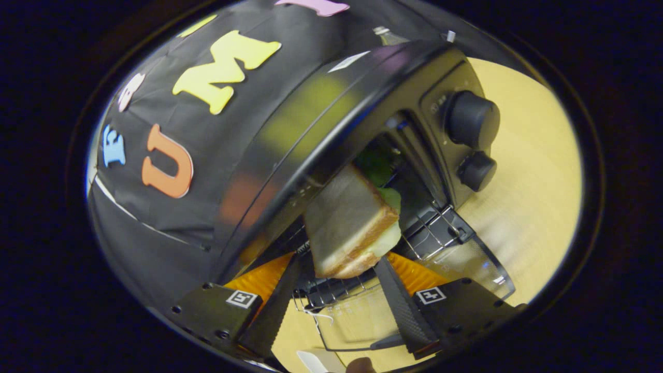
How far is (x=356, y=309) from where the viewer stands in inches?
7.21

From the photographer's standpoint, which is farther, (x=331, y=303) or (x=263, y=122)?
(x=263, y=122)

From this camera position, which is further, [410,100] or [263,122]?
[263,122]

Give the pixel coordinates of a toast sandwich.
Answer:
(344, 223)

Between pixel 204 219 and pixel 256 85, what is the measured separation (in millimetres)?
642

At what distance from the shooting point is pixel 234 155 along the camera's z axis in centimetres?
48.1

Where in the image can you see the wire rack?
(432,231)

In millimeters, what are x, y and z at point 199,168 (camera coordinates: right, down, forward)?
(-503, -86, 450)

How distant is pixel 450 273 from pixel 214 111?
71.6 centimetres

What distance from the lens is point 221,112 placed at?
0.39 metres

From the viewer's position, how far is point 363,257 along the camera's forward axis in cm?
12.2

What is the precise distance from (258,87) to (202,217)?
2.076ft

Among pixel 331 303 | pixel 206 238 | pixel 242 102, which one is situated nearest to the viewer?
pixel 331 303

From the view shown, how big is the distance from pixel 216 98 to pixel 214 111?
5.4 centimetres

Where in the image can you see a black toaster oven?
(331, 119)

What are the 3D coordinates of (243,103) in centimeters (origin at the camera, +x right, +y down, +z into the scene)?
(-29.8, -31.5, 40.2)

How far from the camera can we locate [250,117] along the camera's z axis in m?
0.43

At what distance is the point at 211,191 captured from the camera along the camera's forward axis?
0.51m

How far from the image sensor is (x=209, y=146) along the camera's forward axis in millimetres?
431

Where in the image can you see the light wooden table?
[533,186]

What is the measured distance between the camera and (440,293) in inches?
2.13
